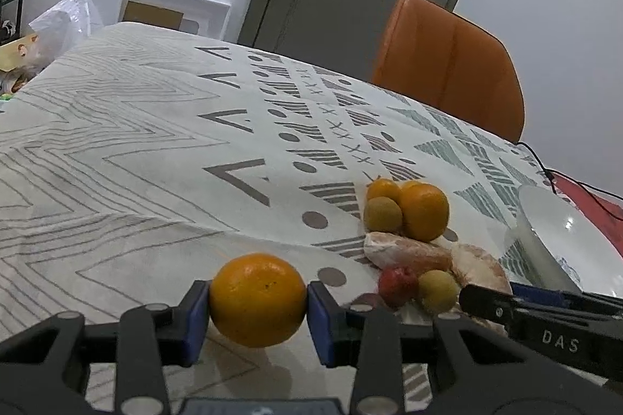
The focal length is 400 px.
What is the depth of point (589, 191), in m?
0.647
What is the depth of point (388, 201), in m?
0.266
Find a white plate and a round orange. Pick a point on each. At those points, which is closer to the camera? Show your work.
White plate: at (571, 257), depth: about 34.3 cm
Round orange: at (256, 293), depth: about 13.7 cm
Compare the depths: 13.7 < 34.3
Closer: round orange
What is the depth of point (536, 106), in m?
1.111
